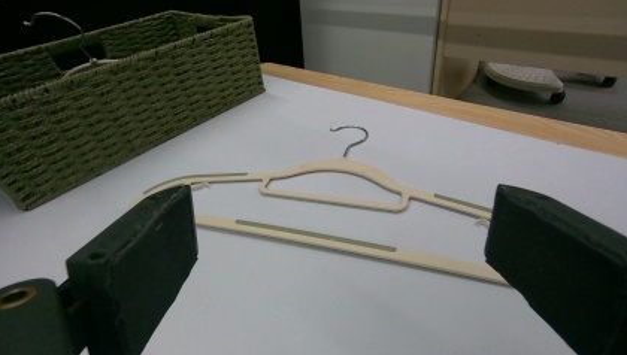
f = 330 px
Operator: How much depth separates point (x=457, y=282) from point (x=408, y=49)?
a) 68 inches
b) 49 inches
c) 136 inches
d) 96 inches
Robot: b) 49 inches
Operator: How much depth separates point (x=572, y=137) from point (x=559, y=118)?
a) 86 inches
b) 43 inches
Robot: b) 43 inches
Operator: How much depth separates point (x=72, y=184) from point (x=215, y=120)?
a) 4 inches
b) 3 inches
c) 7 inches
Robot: a) 4 inches
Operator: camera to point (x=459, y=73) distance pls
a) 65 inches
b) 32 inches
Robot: a) 65 inches
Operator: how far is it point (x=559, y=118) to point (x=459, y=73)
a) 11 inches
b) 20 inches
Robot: b) 20 inches
